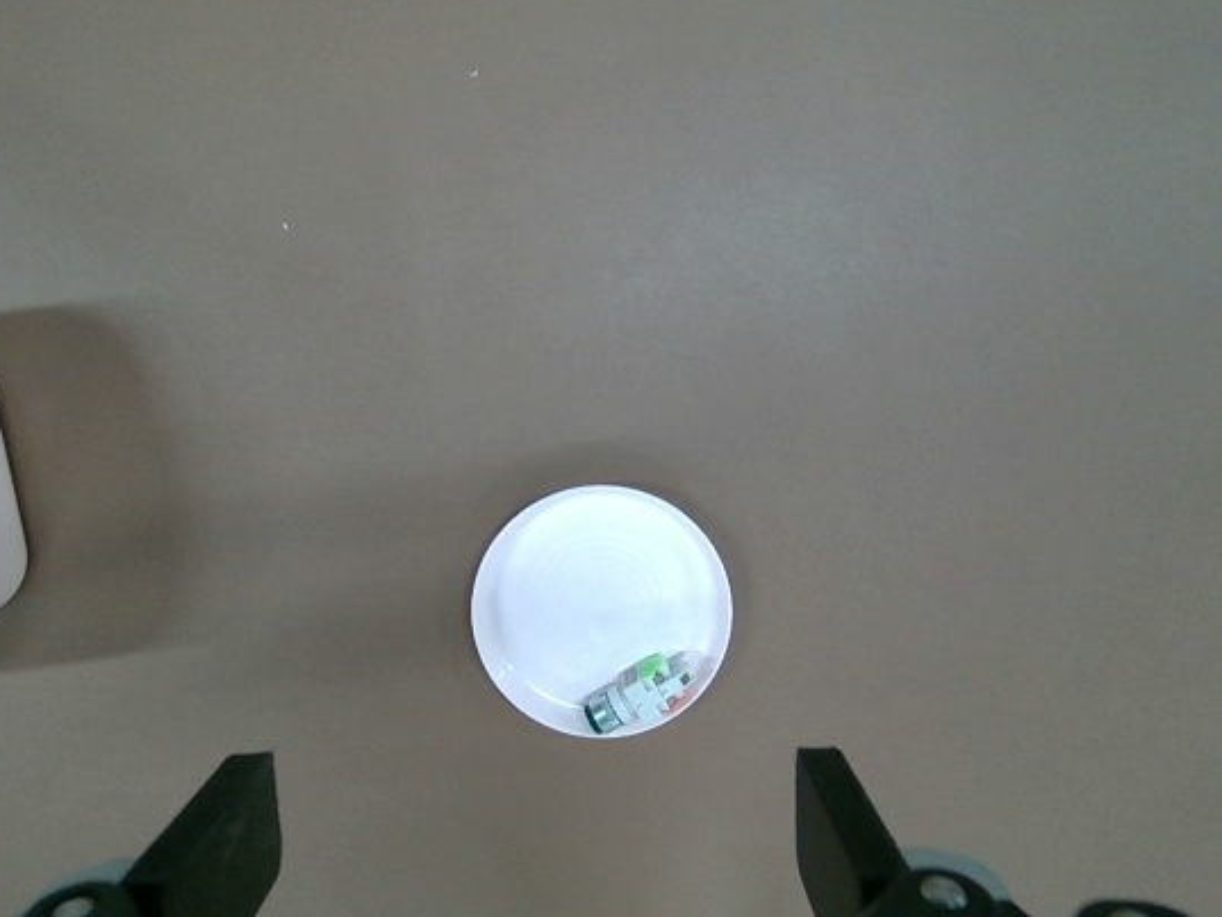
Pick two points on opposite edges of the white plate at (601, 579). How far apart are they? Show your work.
Physical span ≈ 18.5 cm
Edge pixels: (472, 610), (731, 610)
Span in the image = 731 - 472 = 259 px
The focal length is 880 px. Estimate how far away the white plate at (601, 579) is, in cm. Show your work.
Depth = focal length * physical span / span in the image = 880 * 18.5 / 259 = 62.9 cm
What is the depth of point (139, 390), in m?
0.62
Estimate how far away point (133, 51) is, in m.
0.60
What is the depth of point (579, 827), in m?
0.66
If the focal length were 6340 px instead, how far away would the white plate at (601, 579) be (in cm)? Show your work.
Depth = focal length * physical span / span in the image = 6340 * 18.5 / 259 = 452.9 cm
